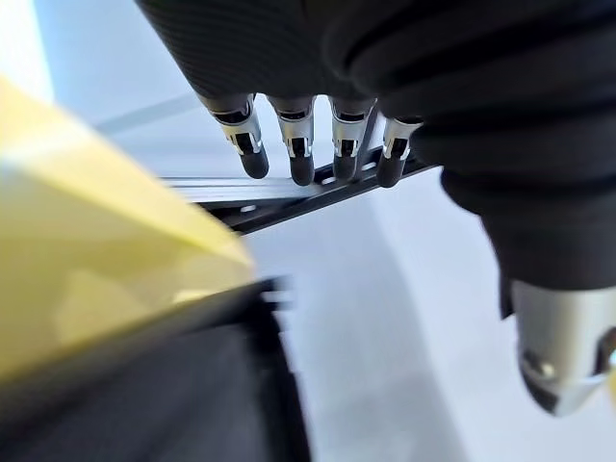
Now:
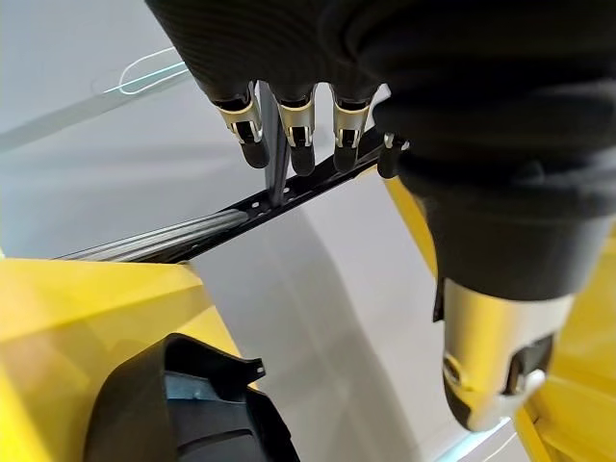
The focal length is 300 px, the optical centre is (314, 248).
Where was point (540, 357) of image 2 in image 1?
on the gripper
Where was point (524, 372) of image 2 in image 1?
on the gripper
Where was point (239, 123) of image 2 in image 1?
on the gripper
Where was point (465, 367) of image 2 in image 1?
on the gripper
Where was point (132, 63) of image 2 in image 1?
hidden
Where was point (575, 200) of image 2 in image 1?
on the gripper
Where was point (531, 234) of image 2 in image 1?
on the gripper
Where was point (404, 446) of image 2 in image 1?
out of view
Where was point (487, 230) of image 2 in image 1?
on the gripper
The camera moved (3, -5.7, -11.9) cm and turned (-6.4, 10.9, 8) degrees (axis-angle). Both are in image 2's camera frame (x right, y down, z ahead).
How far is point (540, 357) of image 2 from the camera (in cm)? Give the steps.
Match in image 1: it moves with the camera, so can't triangulate
Depth by eye ≈ 6.5 cm
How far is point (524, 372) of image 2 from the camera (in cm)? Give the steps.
Match in image 1: it moves with the camera, so can't triangulate
Depth by eye ≈ 6.6 cm
